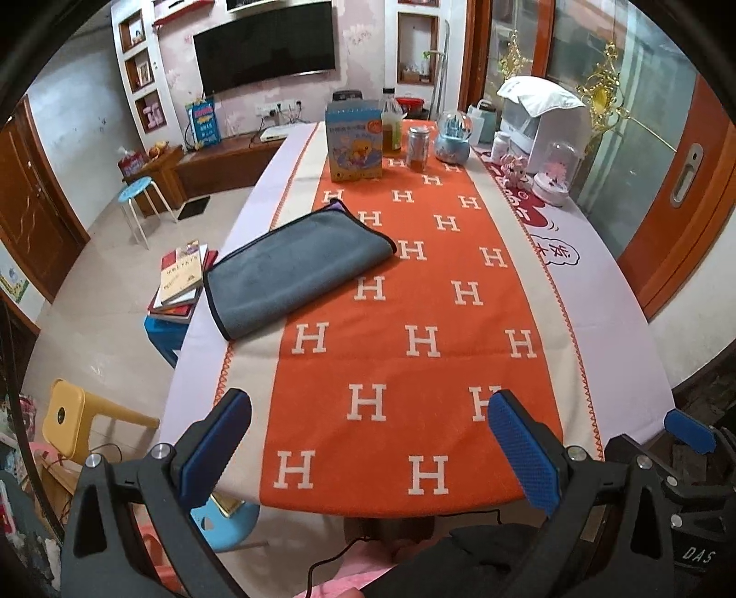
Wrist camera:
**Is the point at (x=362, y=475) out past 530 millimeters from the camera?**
Nope.

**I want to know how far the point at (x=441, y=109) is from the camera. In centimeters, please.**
Roughly 168.4 centimeters from the viewpoint.

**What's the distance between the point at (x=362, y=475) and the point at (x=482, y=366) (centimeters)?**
Approximately 20.5 centimeters.

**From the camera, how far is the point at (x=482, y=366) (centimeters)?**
It's about 35.0 centimeters away.

